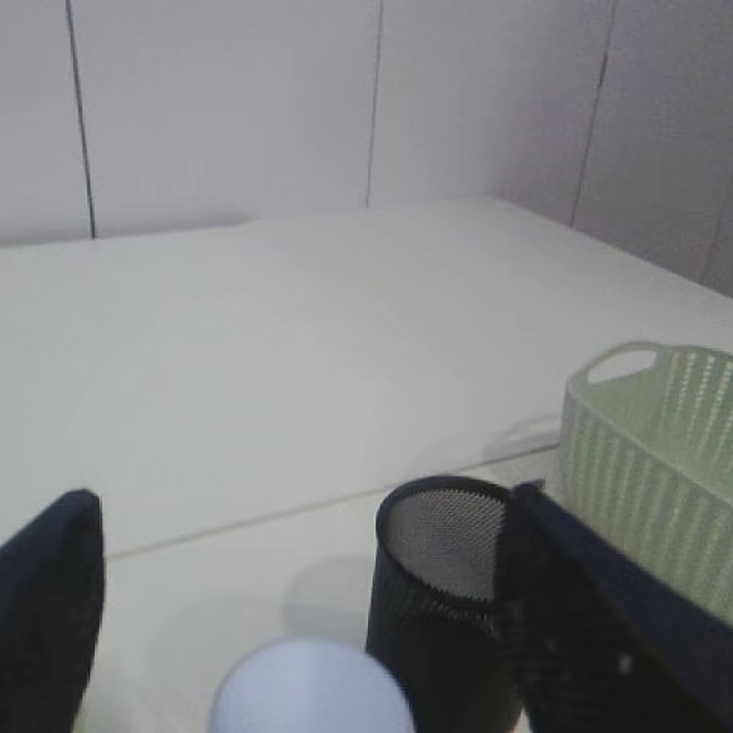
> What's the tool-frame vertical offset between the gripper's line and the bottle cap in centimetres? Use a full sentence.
In the gripper's frame, the bottle cap sits relative to its pointing line, up or down, at 4 cm down.
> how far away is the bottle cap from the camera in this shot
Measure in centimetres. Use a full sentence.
From the lens, the bottle cap is about 14 cm away.
